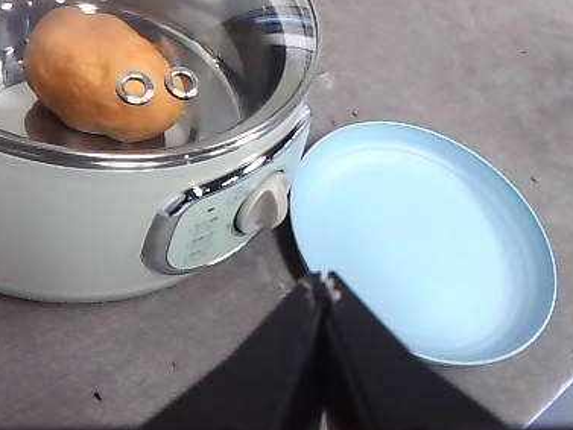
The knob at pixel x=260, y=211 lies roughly 0.238 m from the fingertips.
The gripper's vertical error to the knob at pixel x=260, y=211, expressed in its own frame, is 0.085 m down.
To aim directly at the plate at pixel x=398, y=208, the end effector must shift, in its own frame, down.
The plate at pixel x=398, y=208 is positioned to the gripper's right.
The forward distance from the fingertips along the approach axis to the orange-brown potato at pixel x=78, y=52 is 0.255 m.
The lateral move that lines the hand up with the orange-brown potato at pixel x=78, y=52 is 0.131 m to the left.
